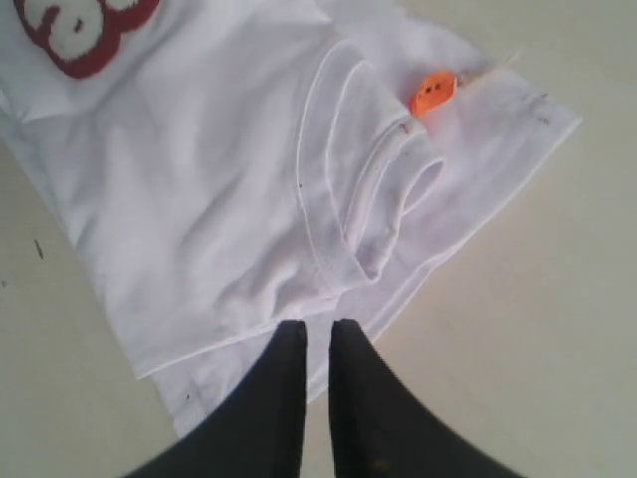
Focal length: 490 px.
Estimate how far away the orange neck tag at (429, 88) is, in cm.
25.4
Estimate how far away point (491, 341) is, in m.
0.230
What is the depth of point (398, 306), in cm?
24.2
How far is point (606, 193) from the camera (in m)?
0.227
